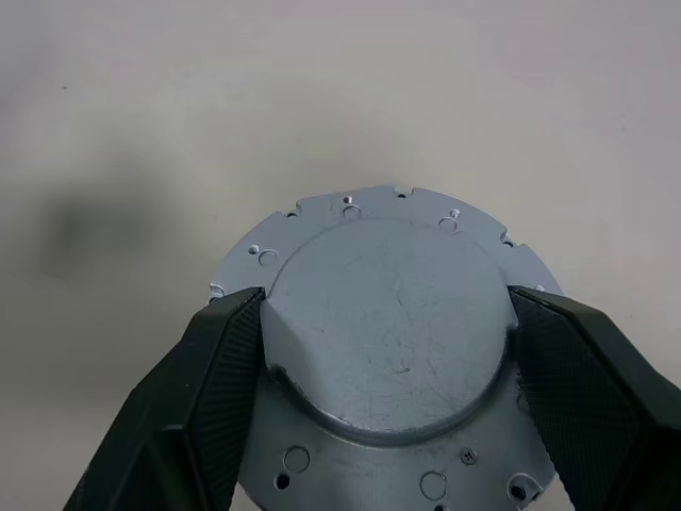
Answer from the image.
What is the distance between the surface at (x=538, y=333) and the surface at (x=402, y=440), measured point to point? about 1.3 in
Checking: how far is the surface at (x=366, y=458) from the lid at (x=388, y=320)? about 1.1 in
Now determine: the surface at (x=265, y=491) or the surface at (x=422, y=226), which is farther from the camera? the surface at (x=422, y=226)
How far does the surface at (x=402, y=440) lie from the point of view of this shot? about 3.1 in
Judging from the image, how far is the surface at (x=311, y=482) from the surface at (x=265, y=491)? about 0.3 in
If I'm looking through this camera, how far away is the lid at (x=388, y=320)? about 3.6 in
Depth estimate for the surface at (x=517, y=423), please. about 3.3 in
